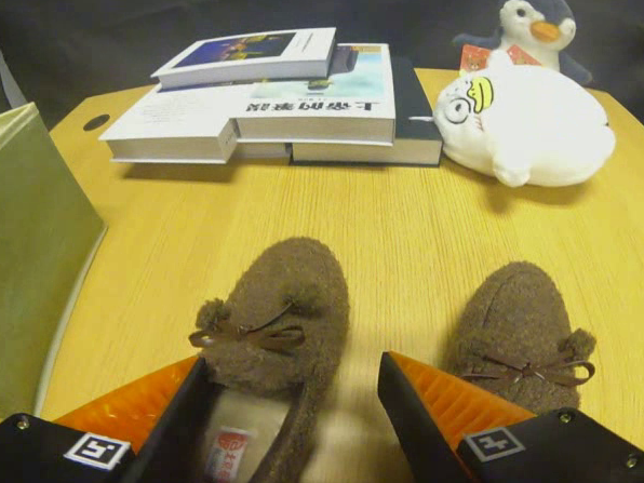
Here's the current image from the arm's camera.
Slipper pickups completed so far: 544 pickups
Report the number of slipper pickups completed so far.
So far, 544 slipper pickups have been completed.
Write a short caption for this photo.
Brown slippers, books and plush toys on a table
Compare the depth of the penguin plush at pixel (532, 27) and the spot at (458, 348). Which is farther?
The penguin plush at pixel (532, 27)
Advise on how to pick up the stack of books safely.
Lift them one at a time, from the top.
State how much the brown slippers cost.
Can't tell from the photo.
